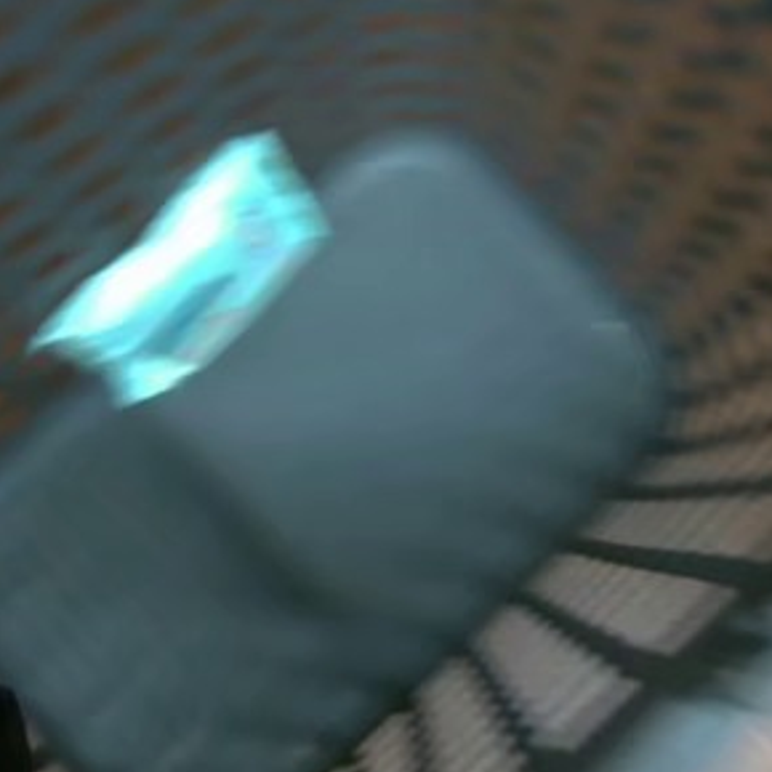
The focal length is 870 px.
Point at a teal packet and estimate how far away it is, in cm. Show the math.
Position in the image: (177, 296)
Edges: (97, 372), (297, 172)
Size in pixels = sqrt((297 - 97)**2 + (372 - 172)**2) = 283 px
Real size ~ 13.9 cm
Distance = focal length * real size / size in pixels = 870 * 13.9 / 283 = 42.7 cm
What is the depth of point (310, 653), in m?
0.430
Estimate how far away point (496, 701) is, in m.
0.304
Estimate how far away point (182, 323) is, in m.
0.412
